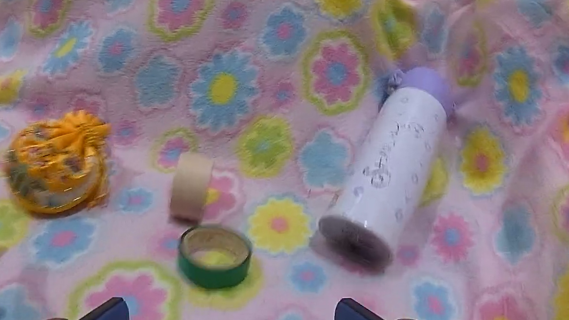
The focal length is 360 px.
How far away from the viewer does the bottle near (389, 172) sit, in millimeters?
229mm.
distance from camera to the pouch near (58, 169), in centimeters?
23.2cm.
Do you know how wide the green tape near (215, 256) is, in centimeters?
4.6cm.
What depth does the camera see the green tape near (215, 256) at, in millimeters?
231mm.
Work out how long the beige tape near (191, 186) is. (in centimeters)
5.1cm.
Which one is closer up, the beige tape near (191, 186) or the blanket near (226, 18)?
The beige tape.
